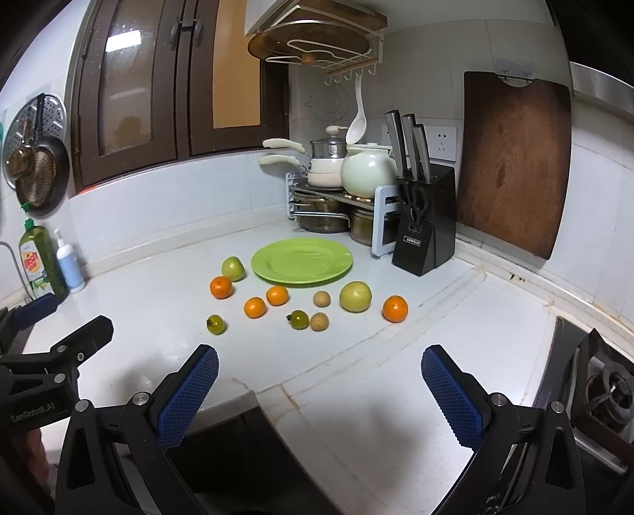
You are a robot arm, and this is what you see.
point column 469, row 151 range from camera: 45.1 centimetres.
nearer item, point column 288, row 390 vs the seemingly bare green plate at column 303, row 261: Point column 288, row 390.
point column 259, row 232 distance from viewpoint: 74.7 centimetres.
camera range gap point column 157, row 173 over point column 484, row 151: 14.3 centimetres.
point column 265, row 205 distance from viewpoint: 80.1 centimetres.
